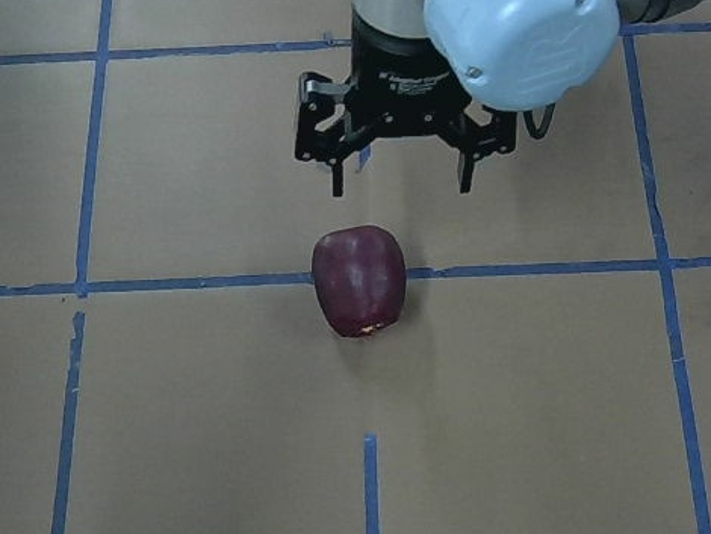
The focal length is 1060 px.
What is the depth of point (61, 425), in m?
0.844
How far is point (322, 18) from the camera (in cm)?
99.5
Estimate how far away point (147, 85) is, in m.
0.980
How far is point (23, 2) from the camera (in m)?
1.033
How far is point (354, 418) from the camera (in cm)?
83.2
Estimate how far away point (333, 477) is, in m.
0.818
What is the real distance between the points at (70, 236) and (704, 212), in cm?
54.3
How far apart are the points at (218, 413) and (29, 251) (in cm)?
22.7
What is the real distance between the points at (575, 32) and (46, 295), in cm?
57.8
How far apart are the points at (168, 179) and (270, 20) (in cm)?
18.8
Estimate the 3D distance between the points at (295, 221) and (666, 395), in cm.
33.6
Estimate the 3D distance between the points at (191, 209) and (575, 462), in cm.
38.5
